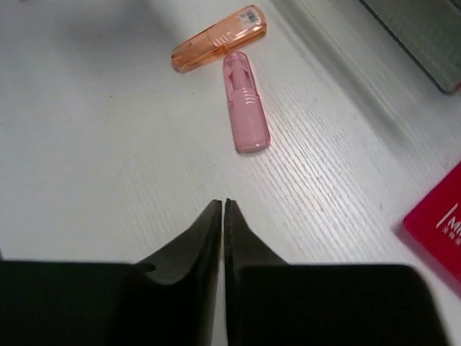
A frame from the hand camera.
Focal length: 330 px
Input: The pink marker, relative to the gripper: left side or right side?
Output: right
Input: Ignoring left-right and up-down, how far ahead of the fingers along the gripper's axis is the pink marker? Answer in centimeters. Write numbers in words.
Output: eleven centimetres
